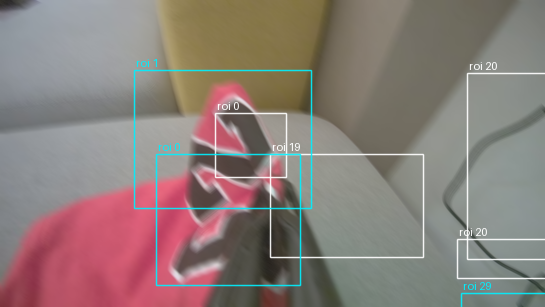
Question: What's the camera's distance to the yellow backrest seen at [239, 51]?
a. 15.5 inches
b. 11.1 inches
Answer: a

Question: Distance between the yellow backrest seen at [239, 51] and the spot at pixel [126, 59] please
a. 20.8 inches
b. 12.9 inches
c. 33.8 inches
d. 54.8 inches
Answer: b

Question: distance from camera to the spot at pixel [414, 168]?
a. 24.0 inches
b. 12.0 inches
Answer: a

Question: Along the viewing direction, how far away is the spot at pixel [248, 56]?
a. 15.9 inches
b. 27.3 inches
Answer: a

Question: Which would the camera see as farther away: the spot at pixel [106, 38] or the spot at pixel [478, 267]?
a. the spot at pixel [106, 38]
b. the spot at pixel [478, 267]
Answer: a

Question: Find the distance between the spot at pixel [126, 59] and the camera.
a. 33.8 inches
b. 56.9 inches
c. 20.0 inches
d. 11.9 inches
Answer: c

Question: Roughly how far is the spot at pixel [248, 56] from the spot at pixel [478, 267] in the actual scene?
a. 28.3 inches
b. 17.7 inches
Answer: a

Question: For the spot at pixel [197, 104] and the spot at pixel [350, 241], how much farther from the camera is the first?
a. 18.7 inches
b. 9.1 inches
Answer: b

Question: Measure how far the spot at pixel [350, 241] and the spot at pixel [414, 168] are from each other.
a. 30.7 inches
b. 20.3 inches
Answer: b

